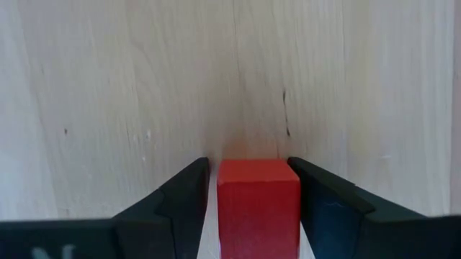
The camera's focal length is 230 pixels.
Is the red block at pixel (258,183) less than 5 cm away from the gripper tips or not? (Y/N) Y
